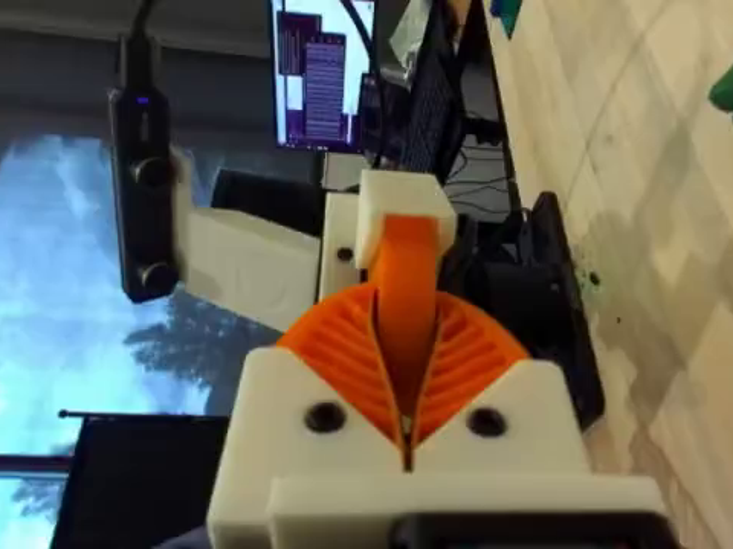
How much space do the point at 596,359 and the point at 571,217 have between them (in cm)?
11.9

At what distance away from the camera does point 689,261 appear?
0.289m

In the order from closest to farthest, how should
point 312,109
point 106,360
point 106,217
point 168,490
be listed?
point 168,490 → point 312,109 → point 106,360 → point 106,217

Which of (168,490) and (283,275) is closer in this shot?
(283,275)

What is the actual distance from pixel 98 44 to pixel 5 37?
17.09 inches

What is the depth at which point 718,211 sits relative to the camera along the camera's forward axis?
0.880ft

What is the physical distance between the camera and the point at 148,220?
31.8 cm

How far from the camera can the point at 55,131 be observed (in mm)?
2637

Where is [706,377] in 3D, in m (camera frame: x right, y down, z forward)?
(0.169, 0.051, 0.270)

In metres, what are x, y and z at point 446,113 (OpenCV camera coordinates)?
(0.127, -0.256, 0.878)

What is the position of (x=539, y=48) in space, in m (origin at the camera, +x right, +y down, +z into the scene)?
(0.169, -0.221, 0.533)

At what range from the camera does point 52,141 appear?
8.589ft

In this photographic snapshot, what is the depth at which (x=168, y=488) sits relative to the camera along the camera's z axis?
154.7 centimetres

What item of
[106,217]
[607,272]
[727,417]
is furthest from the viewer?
[106,217]

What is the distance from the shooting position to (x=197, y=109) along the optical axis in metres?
2.762

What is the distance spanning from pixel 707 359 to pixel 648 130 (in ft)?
0.481

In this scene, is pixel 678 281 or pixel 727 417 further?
pixel 678 281

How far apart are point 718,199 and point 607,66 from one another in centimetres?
17.0

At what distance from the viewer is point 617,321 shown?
0.359 meters

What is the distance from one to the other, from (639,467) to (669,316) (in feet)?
0.305

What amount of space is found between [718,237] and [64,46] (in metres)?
3.266

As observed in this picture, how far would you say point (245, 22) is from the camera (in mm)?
2829
